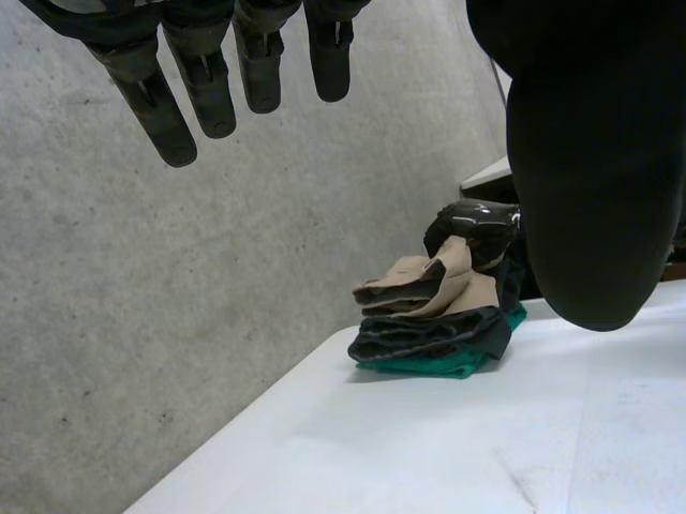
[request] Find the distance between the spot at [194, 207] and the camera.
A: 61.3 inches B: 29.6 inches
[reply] B
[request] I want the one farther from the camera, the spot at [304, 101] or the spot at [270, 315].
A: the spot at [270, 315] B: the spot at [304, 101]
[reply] B
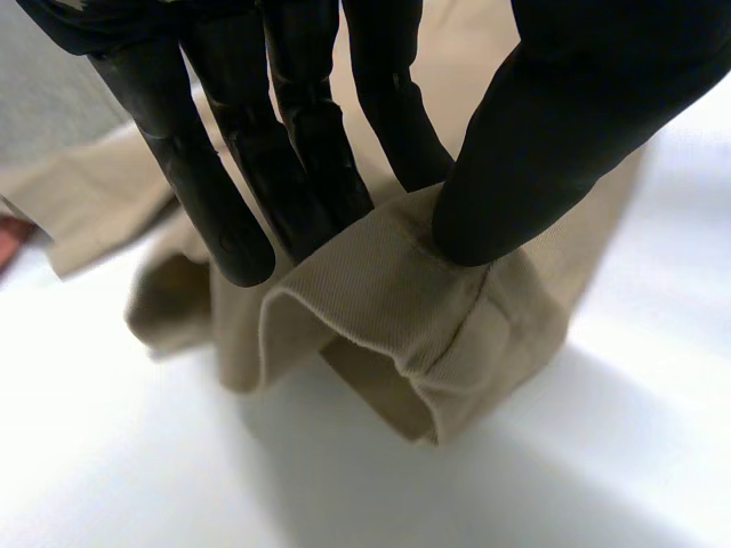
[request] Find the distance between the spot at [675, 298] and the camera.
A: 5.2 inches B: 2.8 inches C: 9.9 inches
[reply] C
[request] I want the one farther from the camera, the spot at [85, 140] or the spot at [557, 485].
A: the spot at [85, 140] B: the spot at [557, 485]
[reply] A
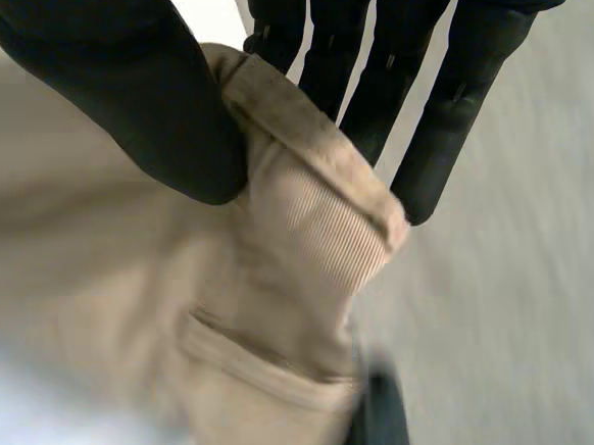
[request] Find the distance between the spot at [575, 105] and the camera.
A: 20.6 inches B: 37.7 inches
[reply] A
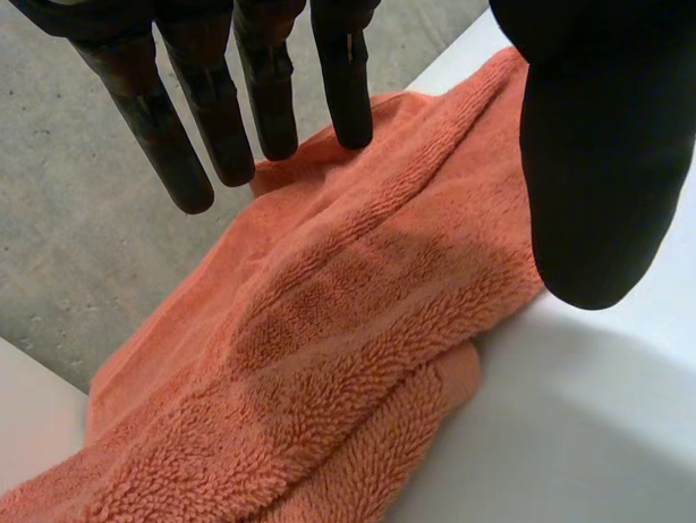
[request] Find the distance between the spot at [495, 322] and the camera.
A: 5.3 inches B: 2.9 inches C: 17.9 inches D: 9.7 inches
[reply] A
